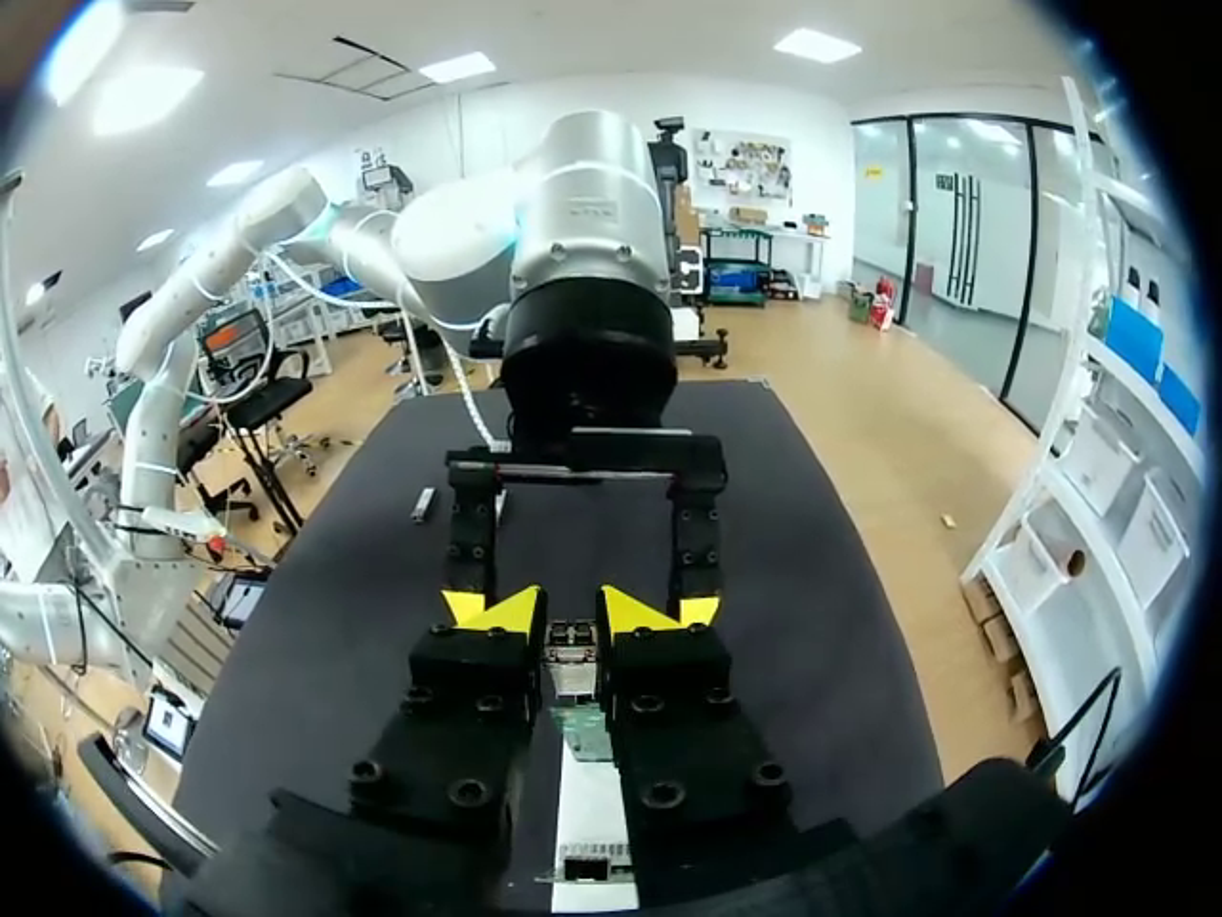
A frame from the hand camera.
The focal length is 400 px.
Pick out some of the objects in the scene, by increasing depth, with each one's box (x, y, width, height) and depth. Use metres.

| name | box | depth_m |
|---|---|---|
| cardboard box | [676, 185, 25, 61] | 2.679 |
| cardboard box | [729, 206, 39, 19] | 3.165 |
| blue box | [708, 262, 56, 30] | 3.249 |

